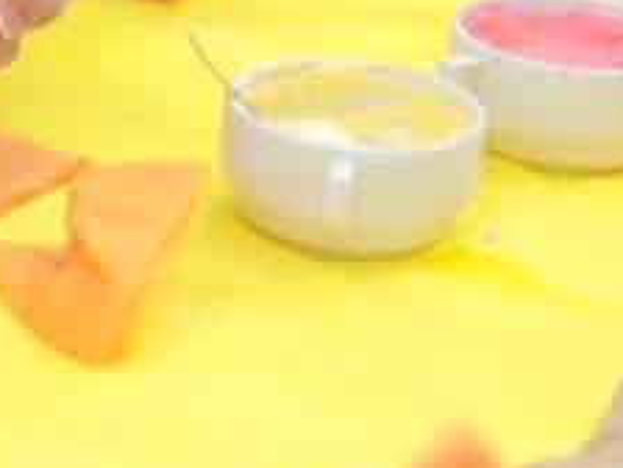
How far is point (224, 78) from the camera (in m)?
1.197
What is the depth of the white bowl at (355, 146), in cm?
100.0
